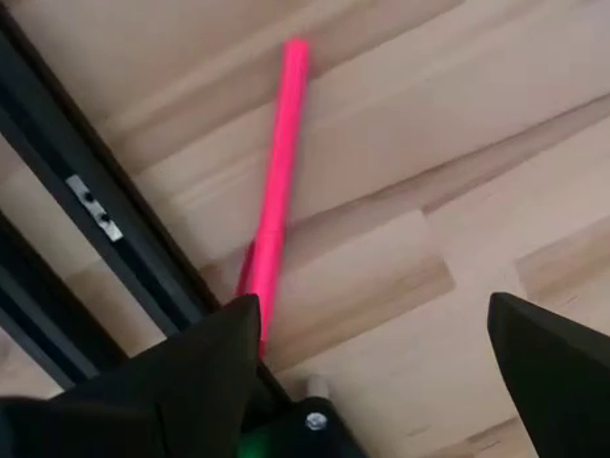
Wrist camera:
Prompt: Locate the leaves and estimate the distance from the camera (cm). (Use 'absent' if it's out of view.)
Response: absent

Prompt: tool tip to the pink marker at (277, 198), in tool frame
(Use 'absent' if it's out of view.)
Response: Left 4 centimetres; up 1 centimetre; forward 8 centimetres.

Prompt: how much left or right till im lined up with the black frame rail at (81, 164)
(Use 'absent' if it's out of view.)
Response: Left 11 centimetres.

